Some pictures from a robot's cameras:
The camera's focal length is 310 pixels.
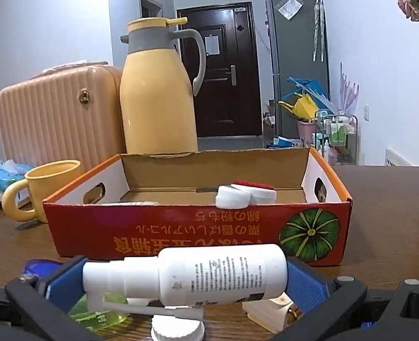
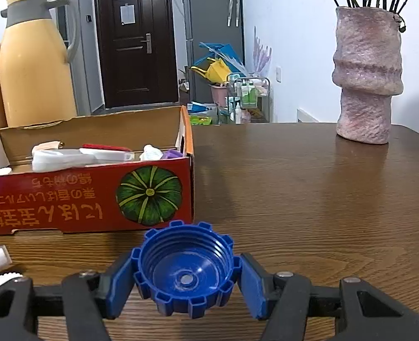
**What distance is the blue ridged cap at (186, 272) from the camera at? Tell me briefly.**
Looks like 13.7 centimetres.

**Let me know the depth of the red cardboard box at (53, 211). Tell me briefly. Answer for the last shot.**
Somewhere near 26.3 centimetres.

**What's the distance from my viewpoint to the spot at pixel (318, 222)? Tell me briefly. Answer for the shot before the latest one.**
Close to 27.0 centimetres.

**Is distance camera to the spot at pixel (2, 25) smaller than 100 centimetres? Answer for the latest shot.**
no

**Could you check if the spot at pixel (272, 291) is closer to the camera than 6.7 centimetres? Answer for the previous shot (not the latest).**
no

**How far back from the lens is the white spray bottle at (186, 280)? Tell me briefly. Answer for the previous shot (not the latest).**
11.7 centimetres.

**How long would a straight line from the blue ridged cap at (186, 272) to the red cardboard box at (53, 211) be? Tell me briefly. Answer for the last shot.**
Estimated: 18.5 centimetres.

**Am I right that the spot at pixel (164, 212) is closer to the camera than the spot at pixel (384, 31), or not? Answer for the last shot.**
yes

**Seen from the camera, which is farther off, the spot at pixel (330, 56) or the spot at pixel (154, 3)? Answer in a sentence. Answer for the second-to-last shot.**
The spot at pixel (154, 3) is deeper.

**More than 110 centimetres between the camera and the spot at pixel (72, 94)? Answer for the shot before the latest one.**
no

